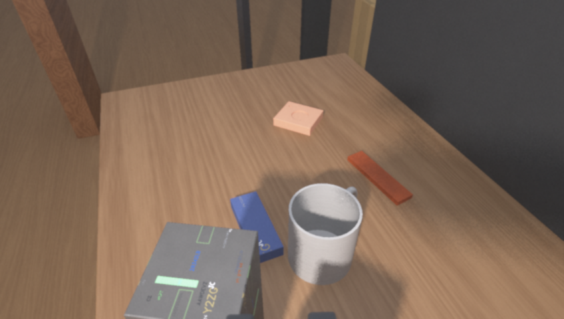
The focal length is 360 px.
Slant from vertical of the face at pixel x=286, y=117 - 89 deg
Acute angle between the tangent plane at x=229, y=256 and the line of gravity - 90 deg
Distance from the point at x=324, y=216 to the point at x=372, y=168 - 0.16 m
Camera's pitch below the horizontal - 41 deg
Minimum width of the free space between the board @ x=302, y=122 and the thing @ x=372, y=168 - 0.09 m
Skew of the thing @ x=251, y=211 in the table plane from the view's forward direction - 23 deg
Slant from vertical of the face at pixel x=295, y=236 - 0 deg
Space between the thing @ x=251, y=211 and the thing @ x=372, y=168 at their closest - 0.18 m
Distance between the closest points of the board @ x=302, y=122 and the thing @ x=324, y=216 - 0.21 m
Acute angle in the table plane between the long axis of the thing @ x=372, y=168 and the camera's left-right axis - 60 deg
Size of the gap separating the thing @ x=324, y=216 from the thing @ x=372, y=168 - 0.09 m
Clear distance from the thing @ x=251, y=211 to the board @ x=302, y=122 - 0.19 m
